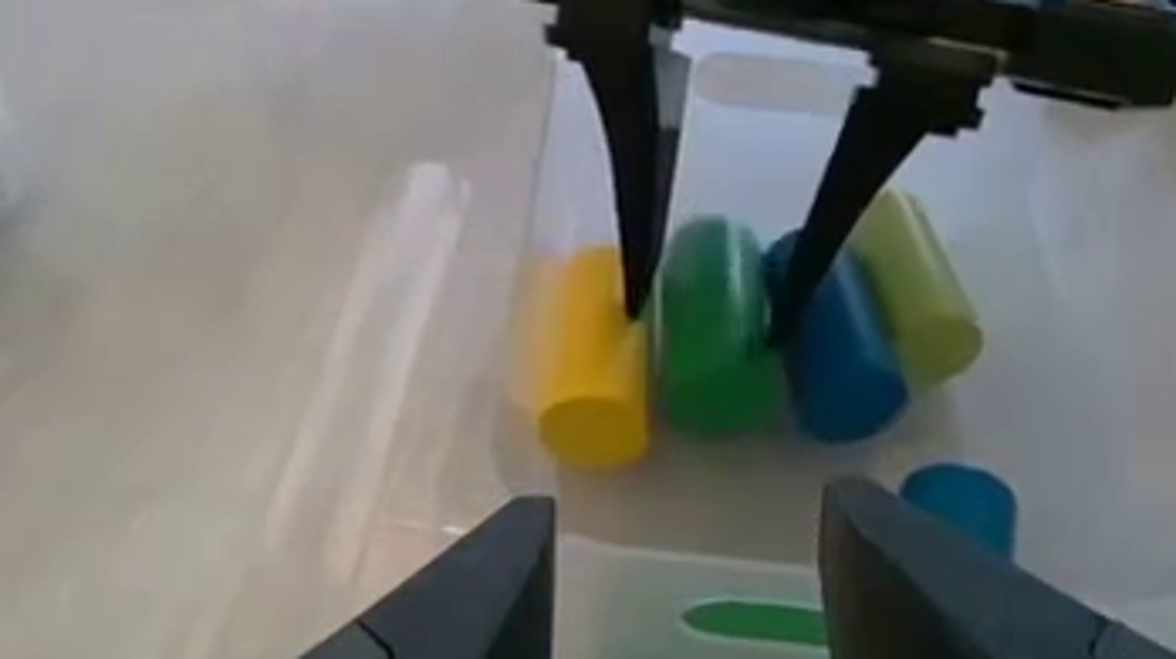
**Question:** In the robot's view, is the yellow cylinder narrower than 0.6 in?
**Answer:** No.

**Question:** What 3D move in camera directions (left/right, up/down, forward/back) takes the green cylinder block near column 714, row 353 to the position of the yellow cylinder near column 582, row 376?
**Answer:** Left by 1.4 in / down by 0.2 in / back by 0.3 in.

